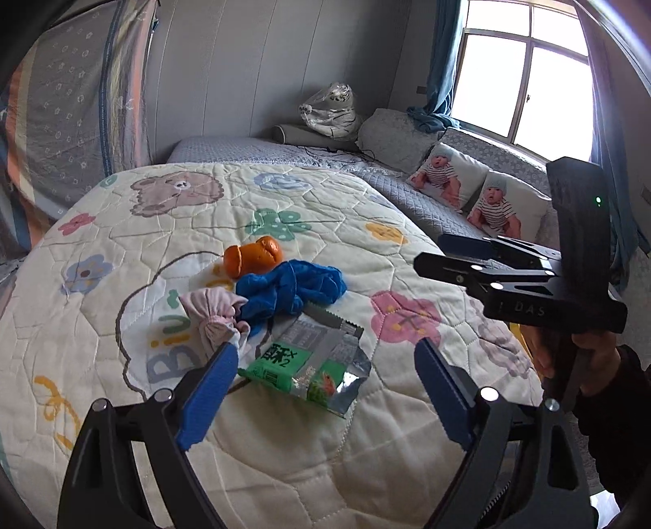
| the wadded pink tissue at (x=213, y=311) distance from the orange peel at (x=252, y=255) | 8.8 centimeters |
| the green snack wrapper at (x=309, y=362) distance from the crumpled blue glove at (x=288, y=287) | 7.1 centimeters |
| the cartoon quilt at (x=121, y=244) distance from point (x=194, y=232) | 10.8 centimeters |
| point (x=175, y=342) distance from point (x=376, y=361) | 16.2 centimeters |
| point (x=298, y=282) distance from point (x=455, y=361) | 16.1 centimeters |
